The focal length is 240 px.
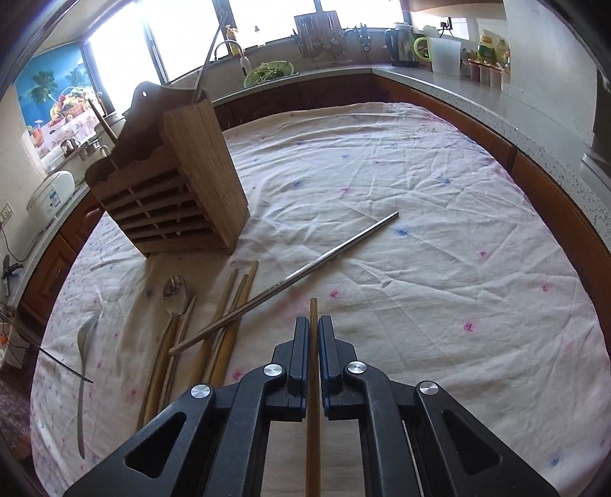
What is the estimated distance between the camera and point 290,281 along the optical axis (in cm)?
17.4

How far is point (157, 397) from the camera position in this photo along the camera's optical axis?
13.1 centimetres

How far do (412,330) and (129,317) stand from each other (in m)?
0.260

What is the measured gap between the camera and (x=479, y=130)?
0.298 m

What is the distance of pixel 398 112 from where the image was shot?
0.358 metres

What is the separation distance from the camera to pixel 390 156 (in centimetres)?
27.0

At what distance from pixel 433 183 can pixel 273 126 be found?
12.63 inches

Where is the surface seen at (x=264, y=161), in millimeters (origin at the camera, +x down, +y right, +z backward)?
(-150, -69, -325)

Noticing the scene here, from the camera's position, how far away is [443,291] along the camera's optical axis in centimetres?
14.4

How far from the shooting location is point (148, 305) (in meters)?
0.192

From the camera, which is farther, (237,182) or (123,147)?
(237,182)

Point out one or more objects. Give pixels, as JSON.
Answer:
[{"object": "wooden chopstick", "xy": [314, 382]}]

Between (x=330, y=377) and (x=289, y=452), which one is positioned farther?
(x=289, y=452)

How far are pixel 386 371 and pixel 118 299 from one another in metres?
0.286

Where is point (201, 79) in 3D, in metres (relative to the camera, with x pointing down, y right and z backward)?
(-1.302, -0.775, -1.163)

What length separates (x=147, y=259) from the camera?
0.241m

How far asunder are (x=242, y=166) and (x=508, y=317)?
1.225ft

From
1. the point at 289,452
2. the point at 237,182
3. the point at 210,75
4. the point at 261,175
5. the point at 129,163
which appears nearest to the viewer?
the point at 289,452
